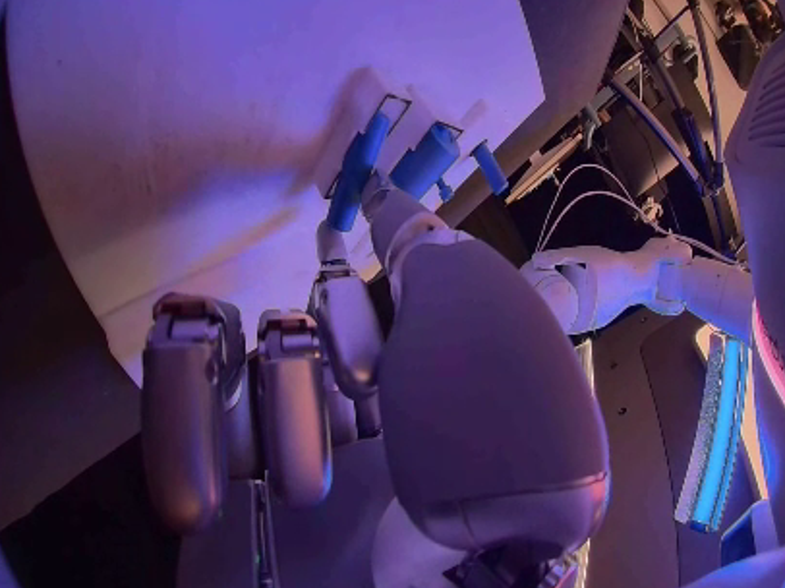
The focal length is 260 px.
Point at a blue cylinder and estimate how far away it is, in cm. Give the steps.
Position in the image: (418, 169)
Edge pixels: (415, 149), (442, 175)
Apparent size = √((442 - 415)² + (175 - 149)²) = 37 px
Physical size ≈ 1.9 cm
Depth = focal length · physical size / apparent size = 260 · 1.9 / 37 = 13.4 cm
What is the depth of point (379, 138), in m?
0.106
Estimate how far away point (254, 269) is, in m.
0.158
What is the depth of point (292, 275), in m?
0.213
